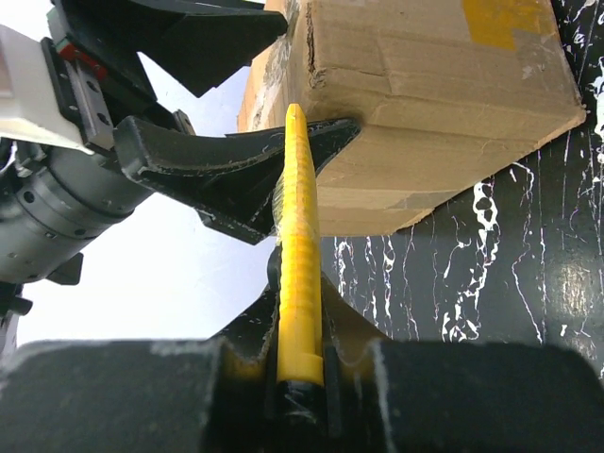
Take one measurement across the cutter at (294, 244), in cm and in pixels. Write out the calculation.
Actual span ≈ 1.1 cm
Edge pixels: (280, 244), (319, 244)
Span in pixels = 319 - 280 = 39 px
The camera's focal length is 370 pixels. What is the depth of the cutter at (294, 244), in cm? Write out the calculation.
Depth = focal length · actual span / span in pixels = 370 · 1.1 / 39 = 10.4 cm
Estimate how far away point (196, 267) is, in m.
0.804
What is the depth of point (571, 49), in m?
0.236
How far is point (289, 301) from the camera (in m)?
0.087
